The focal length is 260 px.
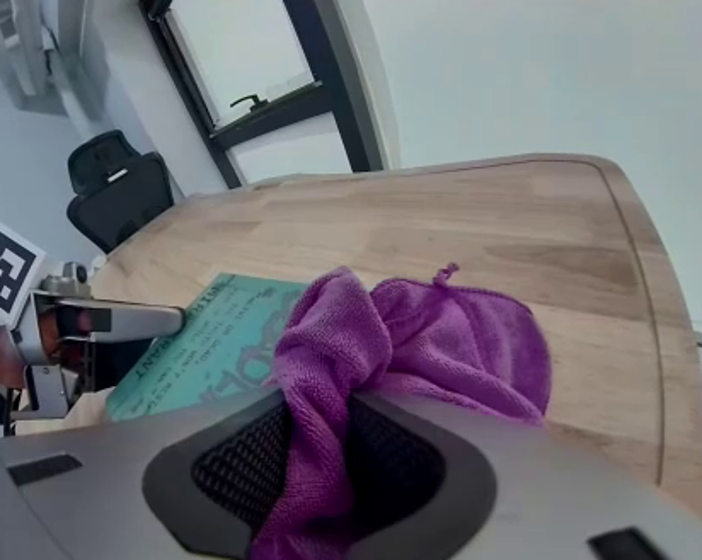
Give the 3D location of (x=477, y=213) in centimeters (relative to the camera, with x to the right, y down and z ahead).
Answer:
(13.3, -6.7, 25.0)

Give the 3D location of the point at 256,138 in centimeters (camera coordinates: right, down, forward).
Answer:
(-41.9, -63.3, 100.8)

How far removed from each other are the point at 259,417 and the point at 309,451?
0.097 feet

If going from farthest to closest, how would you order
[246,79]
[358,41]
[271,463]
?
[246,79]
[358,41]
[271,463]

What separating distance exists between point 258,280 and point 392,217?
6.70 inches

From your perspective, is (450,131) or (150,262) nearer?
(150,262)

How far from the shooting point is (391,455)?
7.9 centimetres

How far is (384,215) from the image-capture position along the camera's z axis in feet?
1.004

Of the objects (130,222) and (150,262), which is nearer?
(150,262)

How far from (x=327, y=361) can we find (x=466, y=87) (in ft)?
2.389

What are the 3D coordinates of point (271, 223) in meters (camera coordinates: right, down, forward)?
(-0.128, -0.091, 0.399)

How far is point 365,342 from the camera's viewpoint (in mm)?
101

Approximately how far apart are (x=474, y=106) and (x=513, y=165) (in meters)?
0.391

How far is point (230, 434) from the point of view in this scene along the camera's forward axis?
0.063 meters

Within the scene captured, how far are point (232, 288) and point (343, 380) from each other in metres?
0.169

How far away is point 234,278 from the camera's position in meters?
0.236

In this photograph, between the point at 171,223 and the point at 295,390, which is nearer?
the point at 295,390

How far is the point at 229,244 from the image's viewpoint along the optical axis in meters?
0.399

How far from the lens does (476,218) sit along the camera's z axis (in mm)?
245

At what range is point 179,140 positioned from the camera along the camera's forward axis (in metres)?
0.989

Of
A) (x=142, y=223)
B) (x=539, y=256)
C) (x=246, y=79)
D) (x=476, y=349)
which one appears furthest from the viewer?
(x=142, y=223)

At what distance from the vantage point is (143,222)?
0.955 meters
